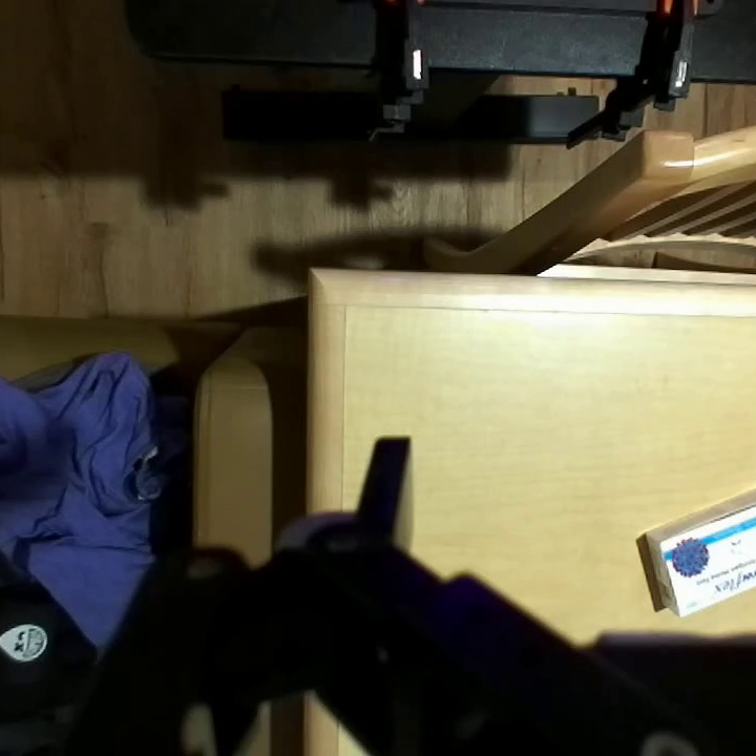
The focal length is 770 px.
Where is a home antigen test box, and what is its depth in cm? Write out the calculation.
Pixel: (731, 547)
Opposite edges: (712, 508), (744, 590)
Apparent size = √((744 - 712)² + (590 - 508)²) = 88 px
Physical size ≈ 6.9 cm
Depth = focal length · physical size / apparent size = 770 · 6.9 / 88 = 60.4 cm
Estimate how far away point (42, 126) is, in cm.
114.4
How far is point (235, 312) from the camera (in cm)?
123.2
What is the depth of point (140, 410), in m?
0.726
